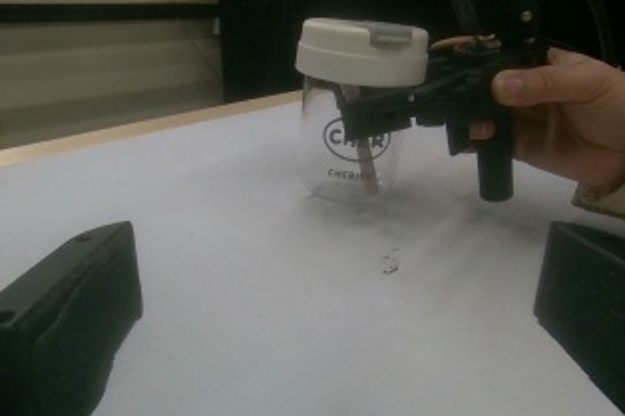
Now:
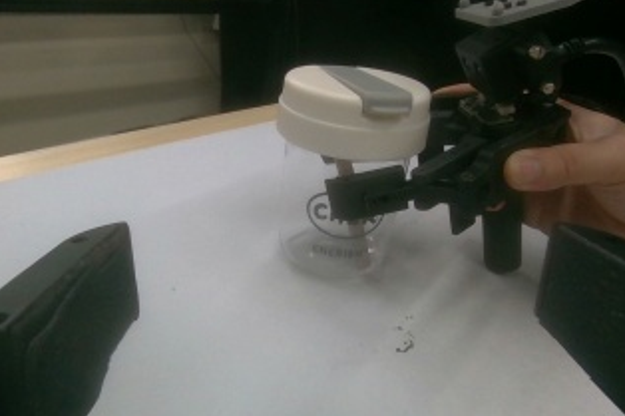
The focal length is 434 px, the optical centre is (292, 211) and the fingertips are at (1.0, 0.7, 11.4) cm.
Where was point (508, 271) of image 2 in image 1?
[502, 200]
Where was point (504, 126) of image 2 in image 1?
[492, 56]
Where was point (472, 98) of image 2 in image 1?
[465, 43]
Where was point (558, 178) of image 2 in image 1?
[537, 92]
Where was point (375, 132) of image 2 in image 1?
[381, 59]
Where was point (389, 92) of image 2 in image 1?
[392, 27]
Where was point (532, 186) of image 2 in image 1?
[515, 99]
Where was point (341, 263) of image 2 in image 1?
[353, 186]
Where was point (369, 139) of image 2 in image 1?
[376, 66]
